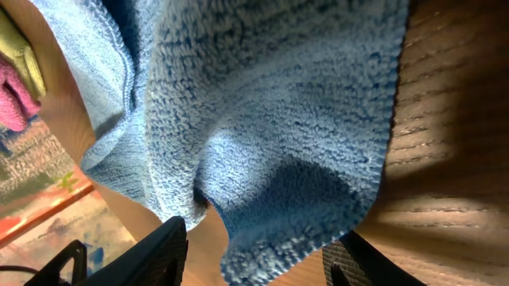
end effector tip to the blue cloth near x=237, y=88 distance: 0.054 metres.
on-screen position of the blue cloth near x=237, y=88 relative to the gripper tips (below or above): Above.
